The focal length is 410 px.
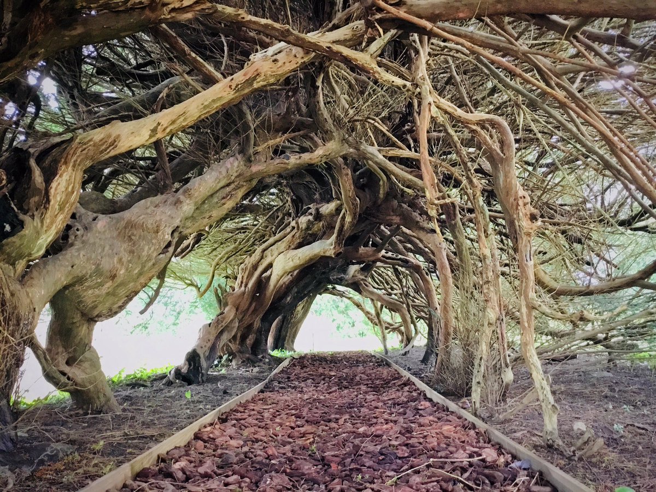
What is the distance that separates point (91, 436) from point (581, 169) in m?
4.98

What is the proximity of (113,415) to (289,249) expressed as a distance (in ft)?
12.5

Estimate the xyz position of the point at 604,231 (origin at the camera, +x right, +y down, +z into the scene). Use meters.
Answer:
(2.64, -0.14, 3.93)

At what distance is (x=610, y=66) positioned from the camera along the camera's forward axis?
77.5 inches

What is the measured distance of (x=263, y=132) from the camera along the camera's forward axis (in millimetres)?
4137

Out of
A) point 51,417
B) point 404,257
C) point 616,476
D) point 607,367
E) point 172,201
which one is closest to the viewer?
point 616,476

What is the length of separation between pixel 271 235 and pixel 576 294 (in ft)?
17.3

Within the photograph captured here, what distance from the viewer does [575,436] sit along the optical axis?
233 centimetres

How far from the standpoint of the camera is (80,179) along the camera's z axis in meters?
2.39

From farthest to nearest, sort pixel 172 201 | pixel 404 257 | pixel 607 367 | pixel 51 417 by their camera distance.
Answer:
1. pixel 404 257
2. pixel 607 367
3. pixel 172 201
4. pixel 51 417

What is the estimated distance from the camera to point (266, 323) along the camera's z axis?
328 inches

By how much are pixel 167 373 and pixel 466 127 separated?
5.07 metres

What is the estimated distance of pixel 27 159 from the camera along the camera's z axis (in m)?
2.15

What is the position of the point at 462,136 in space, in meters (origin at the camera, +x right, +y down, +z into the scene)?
(1.37, -1.12, 4.20)

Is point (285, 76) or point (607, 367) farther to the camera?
point (607, 367)

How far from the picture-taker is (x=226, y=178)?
3.70m

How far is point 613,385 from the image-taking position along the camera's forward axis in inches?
154

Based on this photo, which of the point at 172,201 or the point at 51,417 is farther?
the point at 172,201

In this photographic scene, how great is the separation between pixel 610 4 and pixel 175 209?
2977mm

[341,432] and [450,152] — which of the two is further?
[450,152]

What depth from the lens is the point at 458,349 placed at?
13.2 ft

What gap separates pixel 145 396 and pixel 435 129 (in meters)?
4.18

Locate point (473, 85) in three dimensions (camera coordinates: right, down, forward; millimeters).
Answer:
(1495, -1655, 4234)
